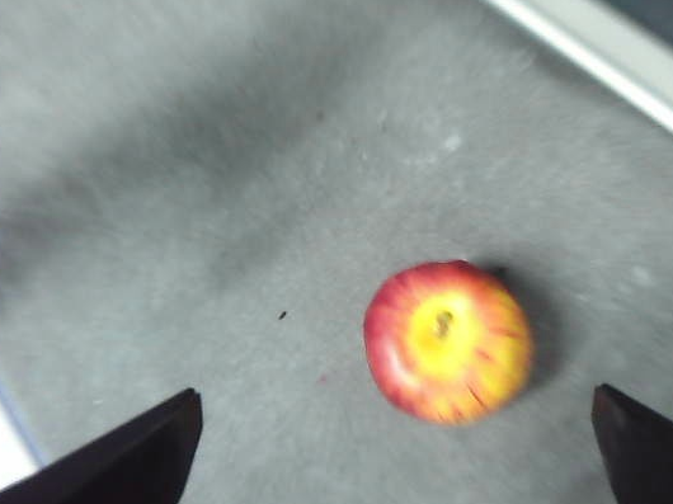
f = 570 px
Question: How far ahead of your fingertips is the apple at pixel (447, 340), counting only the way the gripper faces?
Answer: 10.4 centimeters along the approach axis.

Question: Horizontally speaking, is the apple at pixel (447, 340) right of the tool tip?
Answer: Yes

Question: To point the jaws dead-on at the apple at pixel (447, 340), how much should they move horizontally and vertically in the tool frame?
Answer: Move the gripper 2.0 centimeters to the right and 4.1 centimeters down.

